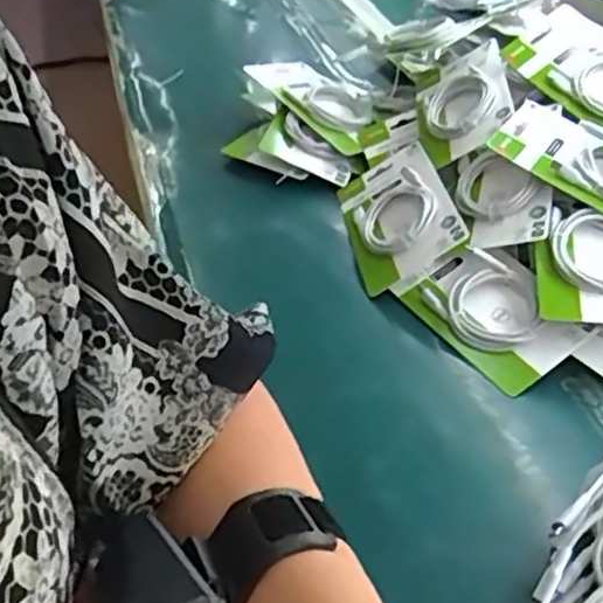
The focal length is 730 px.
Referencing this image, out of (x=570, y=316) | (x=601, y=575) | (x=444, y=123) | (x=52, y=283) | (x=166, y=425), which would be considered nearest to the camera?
(x=52, y=283)

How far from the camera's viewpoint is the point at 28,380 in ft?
0.836

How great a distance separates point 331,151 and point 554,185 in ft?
0.849

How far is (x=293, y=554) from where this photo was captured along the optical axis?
274mm

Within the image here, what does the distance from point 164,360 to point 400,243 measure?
35.4 centimetres

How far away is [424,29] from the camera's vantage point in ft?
2.762

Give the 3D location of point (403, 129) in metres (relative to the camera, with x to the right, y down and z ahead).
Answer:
(0.111, -0.187, 0.784)

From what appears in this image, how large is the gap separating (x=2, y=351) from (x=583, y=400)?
0.445 metres

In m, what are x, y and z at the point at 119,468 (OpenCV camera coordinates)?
(-0.075, 0.069, 0.315)

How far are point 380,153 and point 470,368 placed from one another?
29.4 centimetres

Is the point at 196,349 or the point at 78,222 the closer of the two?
the point at 78,222

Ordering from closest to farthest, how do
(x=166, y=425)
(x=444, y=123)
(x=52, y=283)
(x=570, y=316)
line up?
(x=52, y=283)
(x=166, y=425)
(x=570, y=316)
(x=444, y=123)

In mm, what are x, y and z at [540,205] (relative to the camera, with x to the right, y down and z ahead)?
(207, -84, 617)

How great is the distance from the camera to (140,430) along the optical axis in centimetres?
32.0

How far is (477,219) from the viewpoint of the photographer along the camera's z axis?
0.644m

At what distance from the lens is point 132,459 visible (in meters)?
0.317

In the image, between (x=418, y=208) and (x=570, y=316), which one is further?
(x=418, y=208)

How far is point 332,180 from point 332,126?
7.1 centimetres

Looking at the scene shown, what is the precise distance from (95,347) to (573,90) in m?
0.579

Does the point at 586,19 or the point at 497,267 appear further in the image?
the point at 586,19

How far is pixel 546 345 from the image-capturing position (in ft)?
1.876

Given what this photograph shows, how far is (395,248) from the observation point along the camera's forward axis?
2.106ft

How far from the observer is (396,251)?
641 millimetres
